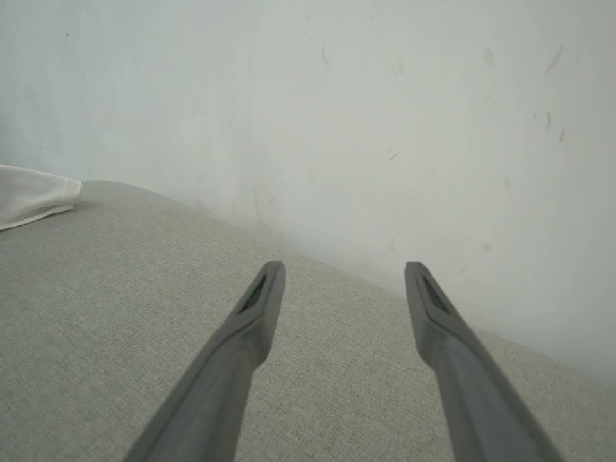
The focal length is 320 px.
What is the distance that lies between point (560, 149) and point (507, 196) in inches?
2.87

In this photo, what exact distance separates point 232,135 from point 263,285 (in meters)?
0.509

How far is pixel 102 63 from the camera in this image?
685mm

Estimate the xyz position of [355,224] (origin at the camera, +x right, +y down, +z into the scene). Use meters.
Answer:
(0.073, -0.009, 0.489)

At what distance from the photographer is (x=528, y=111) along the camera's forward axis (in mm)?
308

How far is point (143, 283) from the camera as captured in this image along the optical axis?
0.318 m

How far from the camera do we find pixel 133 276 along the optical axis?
12.94 inches

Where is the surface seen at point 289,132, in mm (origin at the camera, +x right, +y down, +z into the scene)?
(-28, -151, 492)

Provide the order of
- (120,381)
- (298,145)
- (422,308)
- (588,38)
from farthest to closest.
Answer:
(298,145)
(588,38)
(120,381)
(422,308)

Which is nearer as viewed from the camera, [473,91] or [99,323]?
[99,323]

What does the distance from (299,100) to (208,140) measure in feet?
0.725

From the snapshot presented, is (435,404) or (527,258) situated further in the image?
(527,258)

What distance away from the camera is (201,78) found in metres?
0.550

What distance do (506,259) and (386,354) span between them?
22.8cm

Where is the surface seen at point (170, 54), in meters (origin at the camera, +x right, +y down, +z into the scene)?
(-0.238, -0.306, 0.570)

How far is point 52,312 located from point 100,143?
2.204 ft

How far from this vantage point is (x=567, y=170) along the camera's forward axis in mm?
306

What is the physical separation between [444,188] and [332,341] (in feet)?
0.800

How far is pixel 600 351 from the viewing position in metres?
0.350

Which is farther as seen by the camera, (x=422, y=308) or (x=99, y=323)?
(x=99, y=323)

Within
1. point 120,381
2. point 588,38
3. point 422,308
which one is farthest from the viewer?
point 588,38

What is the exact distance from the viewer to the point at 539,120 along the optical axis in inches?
12.01

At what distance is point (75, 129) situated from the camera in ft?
2.811
